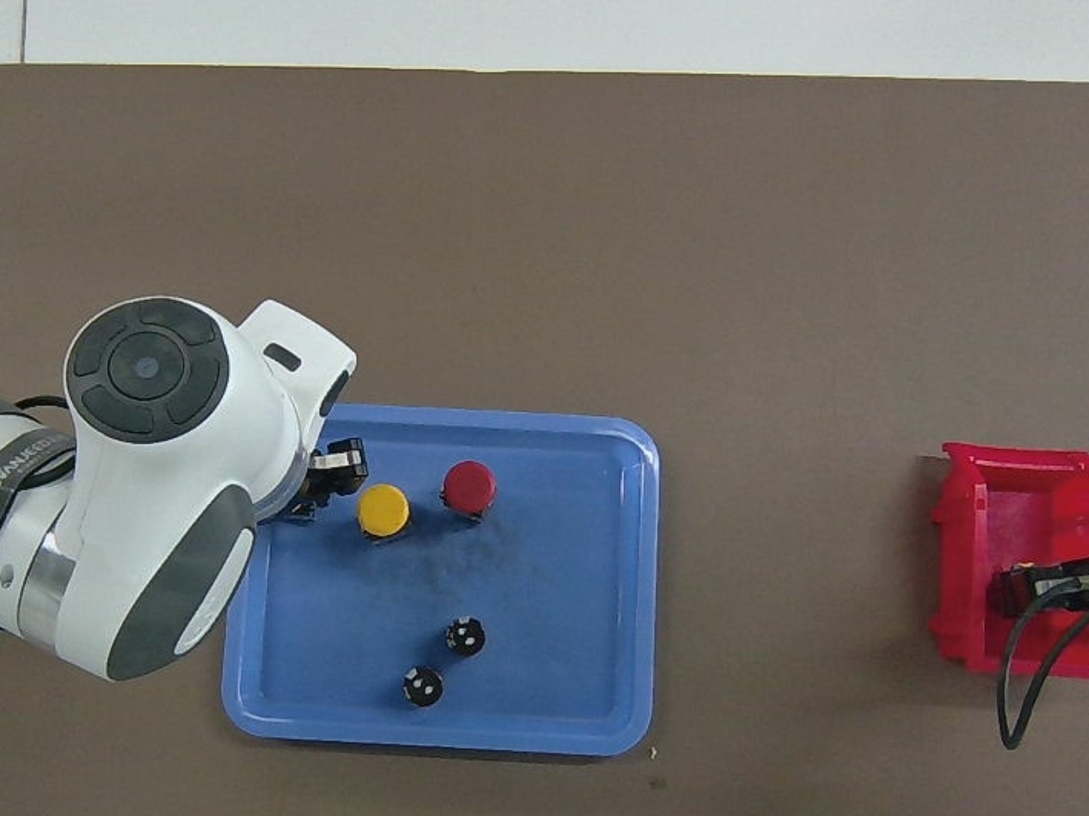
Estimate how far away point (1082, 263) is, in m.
0.882
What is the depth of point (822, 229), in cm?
88.3
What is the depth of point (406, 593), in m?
0.849
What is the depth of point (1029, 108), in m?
0.891
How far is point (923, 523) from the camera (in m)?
0.848
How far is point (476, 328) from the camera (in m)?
0.879
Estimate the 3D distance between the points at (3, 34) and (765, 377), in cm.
71.4
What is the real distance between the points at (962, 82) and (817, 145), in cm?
13.7
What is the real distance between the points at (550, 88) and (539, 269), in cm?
15.6
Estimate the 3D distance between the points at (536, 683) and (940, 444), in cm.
37.7
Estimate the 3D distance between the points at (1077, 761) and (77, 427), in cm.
79.6
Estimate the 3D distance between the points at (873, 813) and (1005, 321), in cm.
41.9
